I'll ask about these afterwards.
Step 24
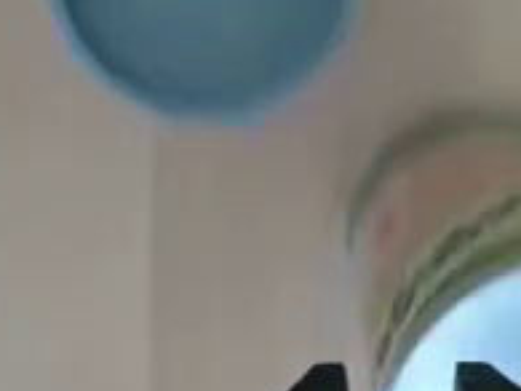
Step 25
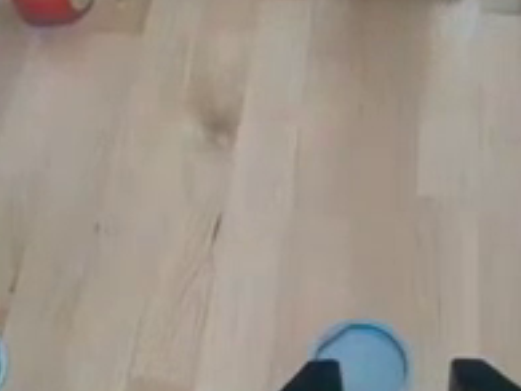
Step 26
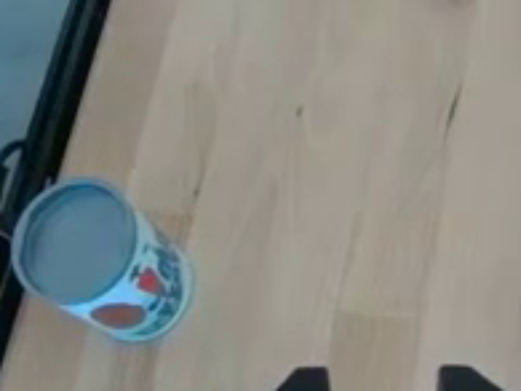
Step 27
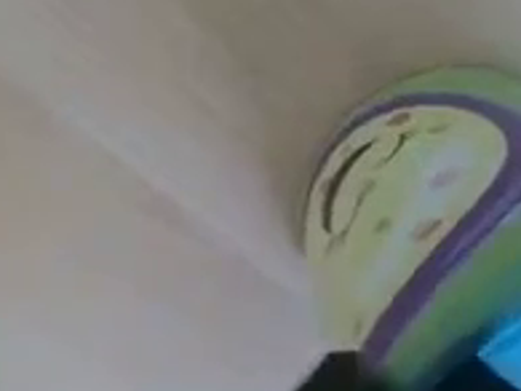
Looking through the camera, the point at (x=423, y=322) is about 4.1 inches away.
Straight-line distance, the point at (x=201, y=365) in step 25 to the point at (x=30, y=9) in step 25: 13.9 inches.
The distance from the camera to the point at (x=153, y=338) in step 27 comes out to 7.1 inches.
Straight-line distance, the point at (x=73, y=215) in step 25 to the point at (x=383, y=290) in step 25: 9.5 inches.
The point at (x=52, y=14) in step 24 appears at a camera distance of 8.6 inches.
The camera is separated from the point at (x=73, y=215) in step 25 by 26.1 inches.
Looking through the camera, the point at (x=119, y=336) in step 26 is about 18.9 inches away.
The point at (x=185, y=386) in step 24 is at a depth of 9.8 inches.
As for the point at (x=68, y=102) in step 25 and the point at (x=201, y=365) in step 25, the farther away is the point at (x=68, y=102) in step 25.
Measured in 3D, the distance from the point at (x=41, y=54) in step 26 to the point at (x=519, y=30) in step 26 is 47.9 inches.
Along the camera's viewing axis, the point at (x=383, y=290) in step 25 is 24.0 inches out.
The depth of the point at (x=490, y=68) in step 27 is 6.3 inches.
